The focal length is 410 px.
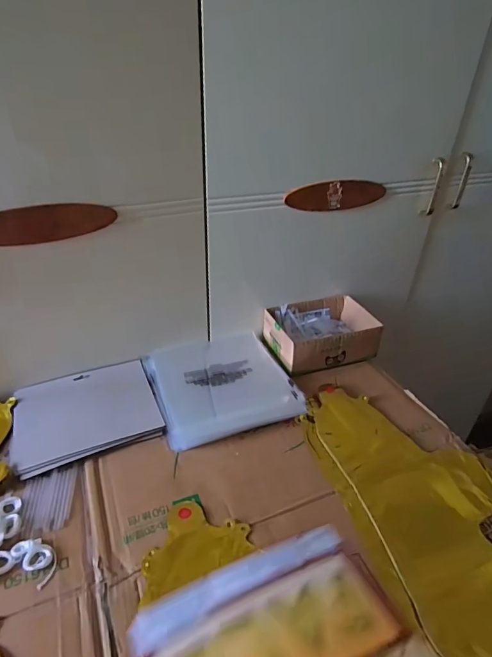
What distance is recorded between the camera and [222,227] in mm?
839

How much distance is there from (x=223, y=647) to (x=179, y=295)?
1.810ft

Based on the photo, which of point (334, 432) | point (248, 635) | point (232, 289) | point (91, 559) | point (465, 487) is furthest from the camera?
point (232, 289)

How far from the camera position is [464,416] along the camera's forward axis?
143.7cm

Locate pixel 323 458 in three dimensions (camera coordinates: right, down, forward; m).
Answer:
(0.110, 0.184, 0.574)

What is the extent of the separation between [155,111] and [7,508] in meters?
0.644

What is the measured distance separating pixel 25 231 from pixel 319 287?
1.897 feet

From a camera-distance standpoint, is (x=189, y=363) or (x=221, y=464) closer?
(x=221, y=464)

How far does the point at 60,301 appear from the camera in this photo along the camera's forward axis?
65.0cm

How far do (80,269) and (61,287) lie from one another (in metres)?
0.042

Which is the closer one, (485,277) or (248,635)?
(248,635)

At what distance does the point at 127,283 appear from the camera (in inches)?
27.77

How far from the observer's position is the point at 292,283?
2.924 feet

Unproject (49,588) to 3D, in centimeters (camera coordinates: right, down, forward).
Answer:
(-20.7, 27.2, 42.6)

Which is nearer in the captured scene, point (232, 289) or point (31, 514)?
point (31, 514)

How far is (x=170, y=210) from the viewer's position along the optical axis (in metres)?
0.706

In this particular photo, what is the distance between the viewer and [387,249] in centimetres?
84.3

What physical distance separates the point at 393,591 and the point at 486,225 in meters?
1.011

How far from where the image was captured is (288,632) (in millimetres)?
299

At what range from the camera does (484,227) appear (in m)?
1.114

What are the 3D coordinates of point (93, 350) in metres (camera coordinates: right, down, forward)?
(-0.257, 0.037, 0.686)

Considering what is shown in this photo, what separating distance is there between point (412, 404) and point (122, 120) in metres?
0.697

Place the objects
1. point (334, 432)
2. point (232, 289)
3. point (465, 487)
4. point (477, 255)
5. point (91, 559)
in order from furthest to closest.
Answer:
1. point (477, 255)
2. point (232, 289)
3. point (334, 432)
4. point (465, 487)
5. point (91, 559)
